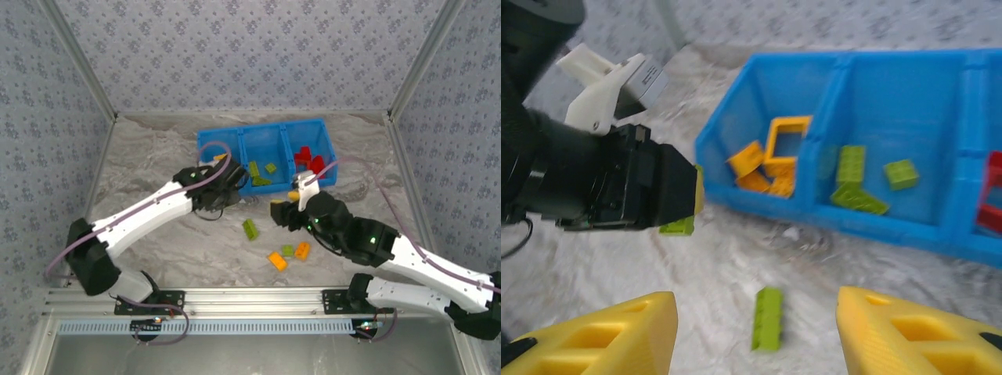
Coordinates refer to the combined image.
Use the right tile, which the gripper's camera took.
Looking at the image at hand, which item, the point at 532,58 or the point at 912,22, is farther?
the point at 912,22

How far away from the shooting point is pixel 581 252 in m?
0.49

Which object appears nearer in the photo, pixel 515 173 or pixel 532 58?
pixel 532 58

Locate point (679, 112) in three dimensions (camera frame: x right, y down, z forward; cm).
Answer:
(-15.6, -16.0, 64.9)

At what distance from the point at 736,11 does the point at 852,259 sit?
0.63 meters

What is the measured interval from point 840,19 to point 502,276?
77.0 cm

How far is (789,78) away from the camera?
481 mm

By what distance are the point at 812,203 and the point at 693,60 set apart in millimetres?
582

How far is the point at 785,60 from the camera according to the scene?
1.515 ft

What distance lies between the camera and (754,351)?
334 mm

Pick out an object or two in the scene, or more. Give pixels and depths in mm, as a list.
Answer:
- blue bin (892, 102): 447 mm

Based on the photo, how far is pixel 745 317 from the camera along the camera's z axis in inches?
14.15

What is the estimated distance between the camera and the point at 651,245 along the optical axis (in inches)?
18.01

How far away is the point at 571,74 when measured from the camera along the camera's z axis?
0.729ft

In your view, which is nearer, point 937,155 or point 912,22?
point 937,155

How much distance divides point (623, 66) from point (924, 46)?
0.57 meters

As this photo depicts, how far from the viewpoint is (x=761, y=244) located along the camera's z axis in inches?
16.18

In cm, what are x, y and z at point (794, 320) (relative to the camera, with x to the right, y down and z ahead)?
(4.8, 14.9, 34.4)
